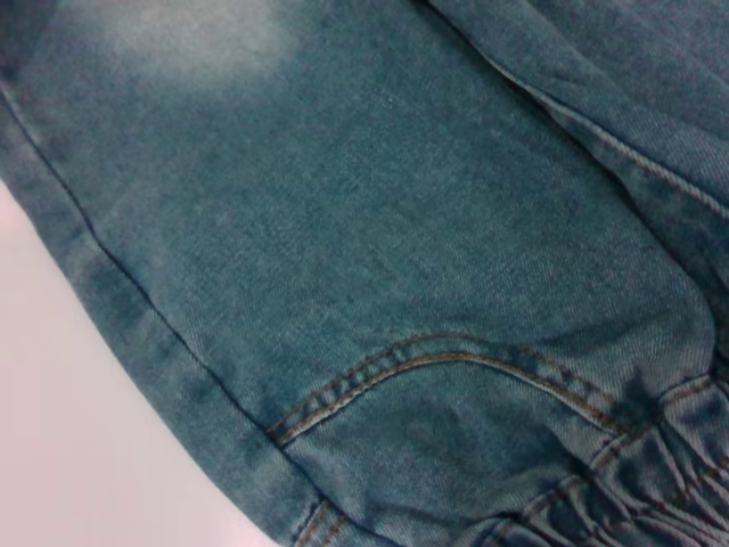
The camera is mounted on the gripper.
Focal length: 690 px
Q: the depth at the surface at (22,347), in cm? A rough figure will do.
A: The surface at (22,347) has a depth from the camera of 27 cm.
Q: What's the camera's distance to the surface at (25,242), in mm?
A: From where the picture was taken, the surface at (25,242) is about 290 mm away.
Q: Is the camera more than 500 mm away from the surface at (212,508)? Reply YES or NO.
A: NO
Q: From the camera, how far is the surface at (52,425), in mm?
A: Measured from the camera, the surface at (52,425) is 260 mm away.
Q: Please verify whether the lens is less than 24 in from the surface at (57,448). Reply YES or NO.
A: YES
